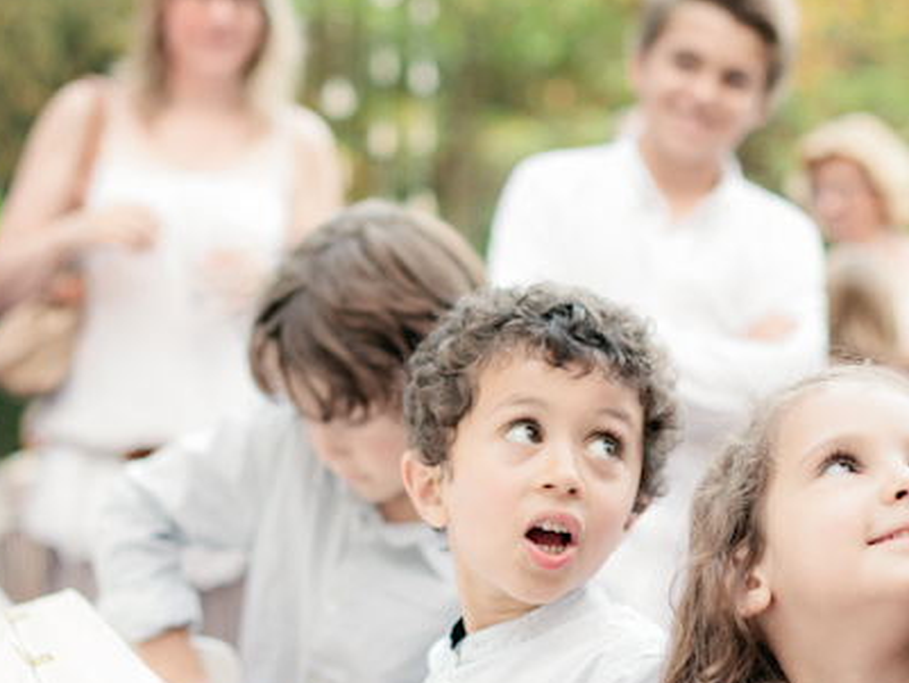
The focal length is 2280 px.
measured depth of the handbag (meters): 4.29
the spot at (572, 339)-to-spot at (653, 275) depth gap (meters): 1.73
closest between the spot at (717, 98) and the sheet music: sheet music
viewer distance to the spot at (744, 586) (meters): 2.51
est. distance the sheet music near (91, 679) to the handbag near (46, 312) (meters): 2.20
